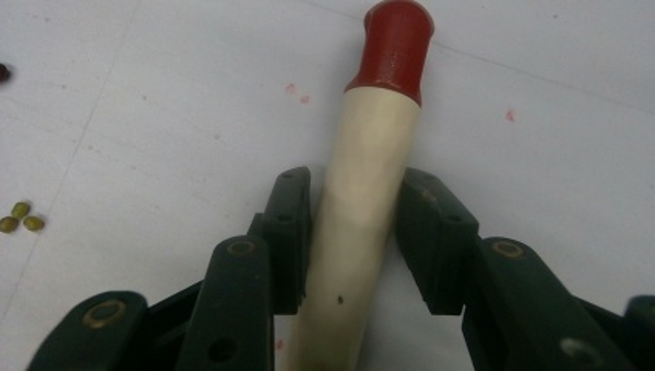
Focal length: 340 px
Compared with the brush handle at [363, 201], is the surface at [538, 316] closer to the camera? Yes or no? Yes.
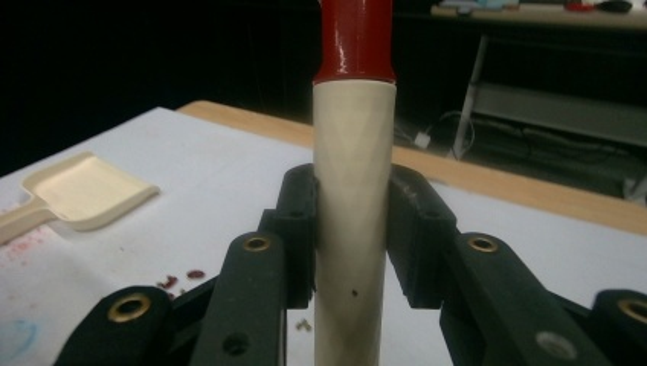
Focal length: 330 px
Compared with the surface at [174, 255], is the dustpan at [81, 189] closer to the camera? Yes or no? No.
